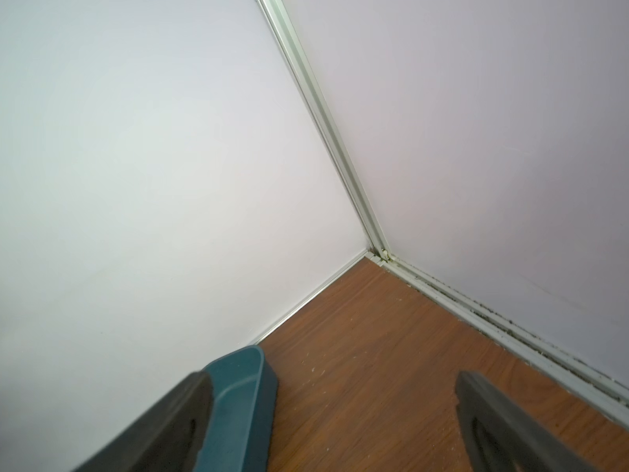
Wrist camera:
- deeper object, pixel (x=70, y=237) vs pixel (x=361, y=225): pixel (x=361, y=225)
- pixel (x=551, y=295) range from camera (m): 0.28
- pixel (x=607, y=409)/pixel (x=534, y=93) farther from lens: pixel (x=607, y=409)
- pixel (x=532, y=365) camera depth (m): 0.30
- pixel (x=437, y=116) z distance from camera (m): 0.30
